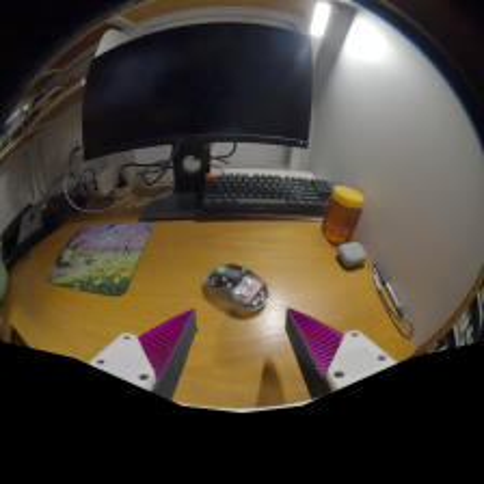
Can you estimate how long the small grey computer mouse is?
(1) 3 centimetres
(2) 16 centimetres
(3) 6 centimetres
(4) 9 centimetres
(4)
